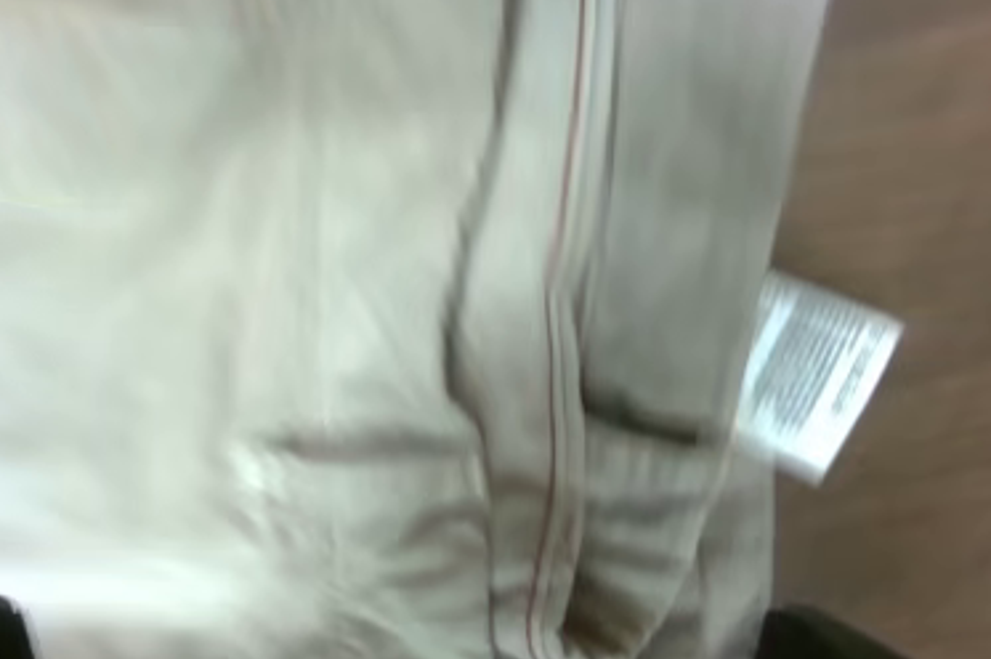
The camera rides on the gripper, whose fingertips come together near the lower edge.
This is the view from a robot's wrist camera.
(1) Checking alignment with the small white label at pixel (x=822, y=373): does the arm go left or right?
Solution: Right.
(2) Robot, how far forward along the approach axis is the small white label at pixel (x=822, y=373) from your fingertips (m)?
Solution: About 0.109 meters.
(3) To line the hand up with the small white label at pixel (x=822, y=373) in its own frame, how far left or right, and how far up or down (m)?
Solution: Right 0.101 meters; down 0.022 meters.
